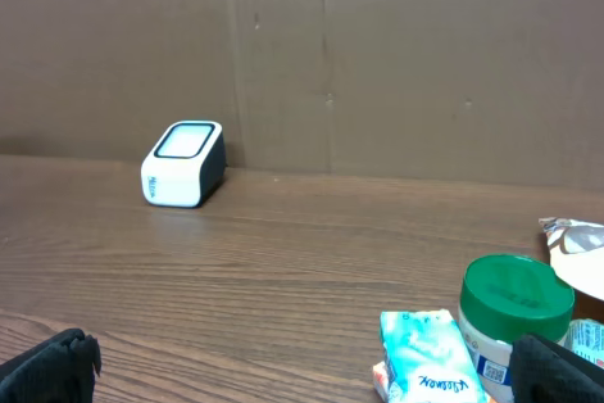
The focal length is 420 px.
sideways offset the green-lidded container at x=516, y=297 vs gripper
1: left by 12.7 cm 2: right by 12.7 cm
2
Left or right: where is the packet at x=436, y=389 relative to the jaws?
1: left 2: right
2
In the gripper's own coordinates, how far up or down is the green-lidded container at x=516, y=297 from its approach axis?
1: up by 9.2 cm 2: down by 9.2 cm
2
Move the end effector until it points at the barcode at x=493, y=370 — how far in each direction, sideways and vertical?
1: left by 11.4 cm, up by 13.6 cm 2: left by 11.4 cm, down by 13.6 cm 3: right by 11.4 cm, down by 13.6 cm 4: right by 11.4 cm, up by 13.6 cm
3
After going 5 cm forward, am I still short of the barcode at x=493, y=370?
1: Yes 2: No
1
